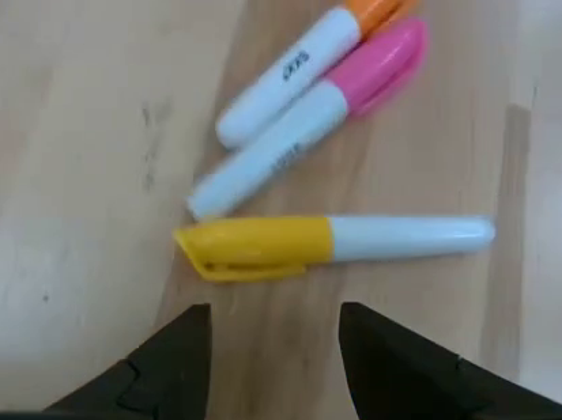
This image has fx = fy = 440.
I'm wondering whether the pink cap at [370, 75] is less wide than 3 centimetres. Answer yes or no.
yes
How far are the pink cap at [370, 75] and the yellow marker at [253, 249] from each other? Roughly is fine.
6 centimetres
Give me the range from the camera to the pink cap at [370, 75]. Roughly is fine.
12 centimetres
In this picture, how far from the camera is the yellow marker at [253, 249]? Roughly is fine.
11 centimetres
